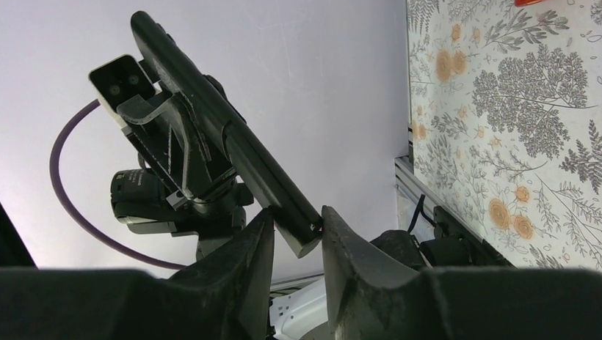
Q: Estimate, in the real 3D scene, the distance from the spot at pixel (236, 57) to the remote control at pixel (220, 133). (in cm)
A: 53.8 centimetres
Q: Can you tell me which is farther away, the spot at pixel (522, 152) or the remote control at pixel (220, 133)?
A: The spot at pixel (522, 152)
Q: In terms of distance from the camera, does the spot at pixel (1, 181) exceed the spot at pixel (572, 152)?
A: Yes
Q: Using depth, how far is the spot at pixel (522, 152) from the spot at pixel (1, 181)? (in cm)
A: 96.2 centimetres
